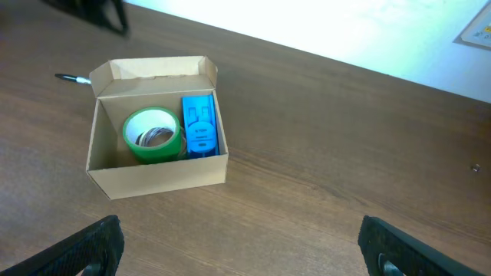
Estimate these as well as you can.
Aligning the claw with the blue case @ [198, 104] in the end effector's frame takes 3.2 inches left and 2.3 inches down.
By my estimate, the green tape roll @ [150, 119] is 17.4 inches from the camera.
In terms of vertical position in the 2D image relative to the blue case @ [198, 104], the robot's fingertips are further down.
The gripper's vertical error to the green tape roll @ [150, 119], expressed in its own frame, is 3.3 inches down.
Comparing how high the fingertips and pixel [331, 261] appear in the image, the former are higher.
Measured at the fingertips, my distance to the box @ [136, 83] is 16.7 inches.
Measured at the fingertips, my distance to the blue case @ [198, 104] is 14.2 inches.
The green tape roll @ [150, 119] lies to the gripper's left.
